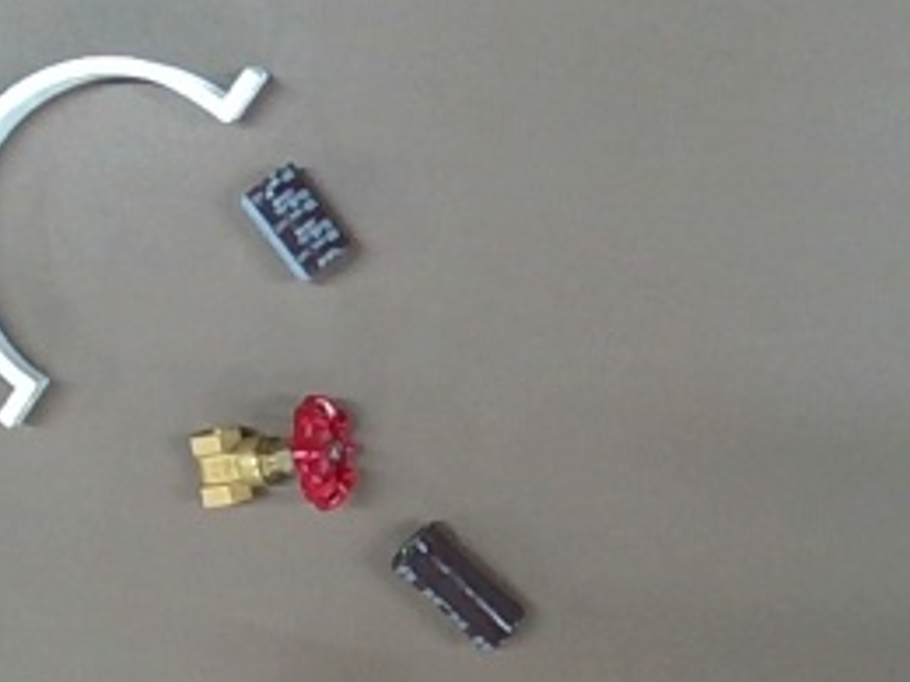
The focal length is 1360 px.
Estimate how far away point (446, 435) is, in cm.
64.3
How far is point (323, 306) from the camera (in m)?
0.63
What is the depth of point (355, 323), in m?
0.64
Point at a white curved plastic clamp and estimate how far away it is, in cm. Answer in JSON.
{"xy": [110, 68], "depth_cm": 59.9}
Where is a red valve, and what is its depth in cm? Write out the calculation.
Pixel: (327, 445)
Edges: (325, 396), (325, 508)
Apparent size = 508 − 396 = 112 px
True size ≈ 5.0 cm
Depth = focal length × true size ÷ apparent size = 1360 × 5.0 ÷ 112 = 60.7 cm
